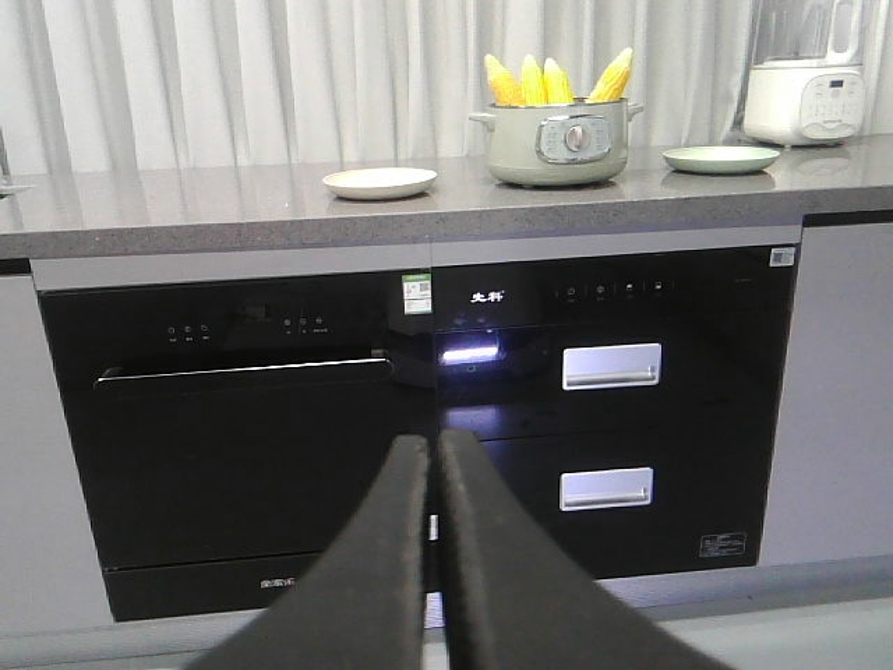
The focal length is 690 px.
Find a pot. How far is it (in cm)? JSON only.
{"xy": [550, 145], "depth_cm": 109.0}
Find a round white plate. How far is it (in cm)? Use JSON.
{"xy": [373, 187], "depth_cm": 108.9}
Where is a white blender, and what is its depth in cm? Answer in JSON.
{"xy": [804, 83], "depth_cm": 141.7}
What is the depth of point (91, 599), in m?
1.191
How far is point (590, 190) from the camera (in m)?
1.121
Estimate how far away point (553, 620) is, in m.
0.063
